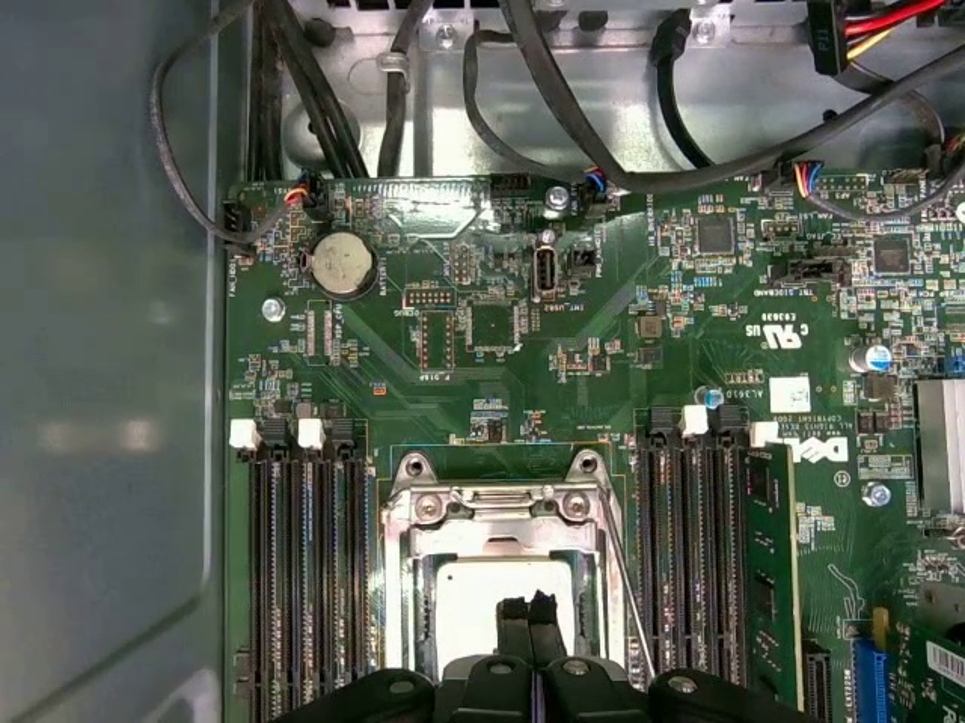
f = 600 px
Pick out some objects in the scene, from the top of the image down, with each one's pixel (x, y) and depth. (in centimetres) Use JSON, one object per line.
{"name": "black cable", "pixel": [671, 35], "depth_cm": 20.4}
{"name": "black cable", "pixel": [294, 47], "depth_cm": 20.6}
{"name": "black cable", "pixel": [857, 77], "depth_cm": 18.2}
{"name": "black cable", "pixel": [549, 80], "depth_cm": 14.2}
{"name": "black cable", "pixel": [480, 125], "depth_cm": 21.4}
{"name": "black cable", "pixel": [333, 152], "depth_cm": 20.9}
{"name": "black cable", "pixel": [389, 158], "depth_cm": 21.2}
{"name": "black cable", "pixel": [956, 175], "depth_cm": 18.7}
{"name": "green motherboard", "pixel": [763, 383], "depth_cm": 19.4}
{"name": "black RAM slot", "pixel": [258, 470], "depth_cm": 19.1}
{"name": "black RAM slot", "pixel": [279, 470], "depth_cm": 19.0}
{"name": "black RAM slot", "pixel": [356, 482], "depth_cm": 19.1}
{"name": "black RAM slot", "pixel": [674, 484], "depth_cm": 18.9}
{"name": "black RAM slot", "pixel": [294, 494], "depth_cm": 19.0}
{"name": "black RAM slot", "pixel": [326, 506], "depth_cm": 19.1}
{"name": "black RAM slot", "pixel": [730, 511], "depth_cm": 18.7}
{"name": "black RAM slot", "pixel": [649, 547], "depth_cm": 18.9}
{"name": "blue connector", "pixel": [870, 663], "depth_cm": 18.1}

